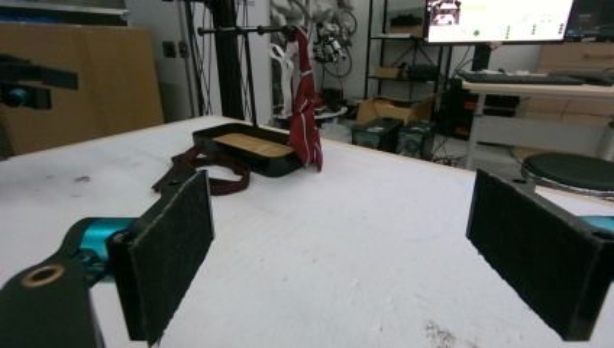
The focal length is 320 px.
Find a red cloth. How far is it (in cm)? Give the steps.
Position in the image: (306, 145)
Endpoints: (297, 28), (307, 164)
Size in pixels = sqrt((307 - 297)^2 + (164 - 28)^2) = 136 px
True size: about 16.9 cm
Depth = focal length * true size / size in pixels = 320 * 16.9 / 136 = 39.8 cm
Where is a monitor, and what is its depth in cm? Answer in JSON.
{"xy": [464, 22], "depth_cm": 150.5}
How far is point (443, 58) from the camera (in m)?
2.908
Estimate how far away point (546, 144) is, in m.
1.615
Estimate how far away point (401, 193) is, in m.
0.380
